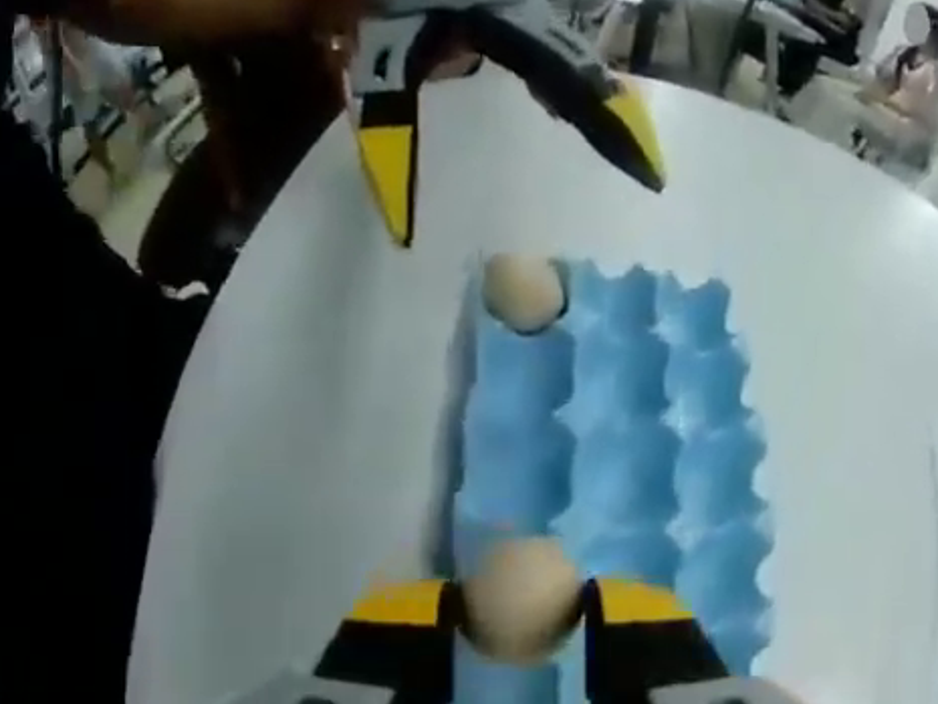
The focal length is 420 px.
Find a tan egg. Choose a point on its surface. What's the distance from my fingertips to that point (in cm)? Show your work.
Where the fingertips would meet: at (555, 554), depth ≈ 12.8 cm
Tan egg: at (521, 287), depth ≈ 19.6 cm
Ahead = object depth - fingertip depth = 19.6 - 12.8 = 6.8 cm
Right of the fingertips ≈ -1.1 cm
Down from the fingertips ≈ -10.0 cm
Distance = sqrt(ahead^2 + right^2 + down^2) = sqrt(6.8^2 + (-1.1)^2 + (-10.0)^2) = 12.1 cm
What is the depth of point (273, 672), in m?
0.15
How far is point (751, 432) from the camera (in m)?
0.18
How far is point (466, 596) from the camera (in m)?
0.11
